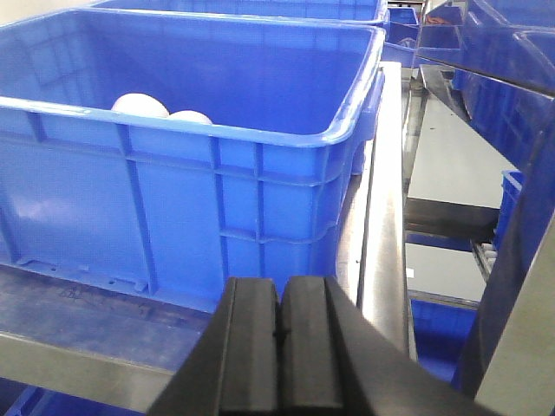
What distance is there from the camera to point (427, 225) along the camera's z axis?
1045 millimetres

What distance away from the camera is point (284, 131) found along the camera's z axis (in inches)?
22.91

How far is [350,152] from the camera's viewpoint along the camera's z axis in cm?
32.3

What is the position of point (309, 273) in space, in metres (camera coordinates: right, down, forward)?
(0.023, 0.056, 0.302)

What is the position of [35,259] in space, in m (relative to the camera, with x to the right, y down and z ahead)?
(-0.213, 0.058, 0.382)

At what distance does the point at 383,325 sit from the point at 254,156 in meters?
0.156

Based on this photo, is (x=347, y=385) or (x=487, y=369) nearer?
(x=347, y=385)

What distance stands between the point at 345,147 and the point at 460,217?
2.764 ft

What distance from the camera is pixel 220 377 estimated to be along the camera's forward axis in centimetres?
7.5

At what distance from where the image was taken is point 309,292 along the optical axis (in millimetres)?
105

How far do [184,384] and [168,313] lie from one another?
27.2 cm

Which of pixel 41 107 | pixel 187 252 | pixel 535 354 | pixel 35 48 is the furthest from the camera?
pixel 35 48

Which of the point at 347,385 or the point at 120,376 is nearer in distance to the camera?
the point at 347,385

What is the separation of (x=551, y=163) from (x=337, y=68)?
352 mm

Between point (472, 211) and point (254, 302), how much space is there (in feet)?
3.331

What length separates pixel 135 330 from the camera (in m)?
0.314

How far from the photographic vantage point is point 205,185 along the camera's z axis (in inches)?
11.38

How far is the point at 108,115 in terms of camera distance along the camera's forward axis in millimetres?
276

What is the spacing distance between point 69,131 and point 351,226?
0.852 feet

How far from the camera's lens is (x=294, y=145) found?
0.248 meters

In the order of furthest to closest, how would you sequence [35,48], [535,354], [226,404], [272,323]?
1. [35,48]
2. [535,354]
3. [272,323]
4. [226,404]

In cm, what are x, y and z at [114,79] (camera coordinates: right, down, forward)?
(-22.7, -16.3, 60.9)

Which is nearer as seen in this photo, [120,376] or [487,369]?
[487,369]
